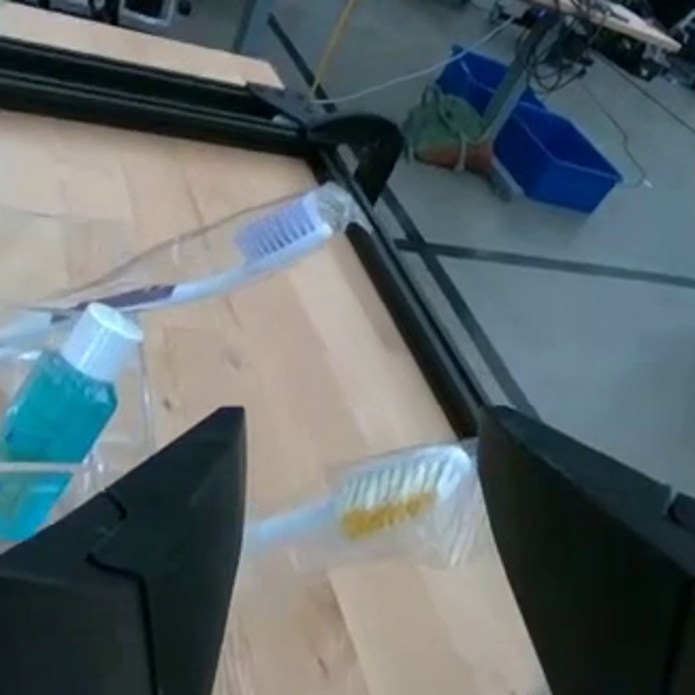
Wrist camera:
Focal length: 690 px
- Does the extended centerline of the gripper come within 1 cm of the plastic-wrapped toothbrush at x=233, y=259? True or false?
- False
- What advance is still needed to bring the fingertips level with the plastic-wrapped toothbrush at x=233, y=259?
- 12 cm
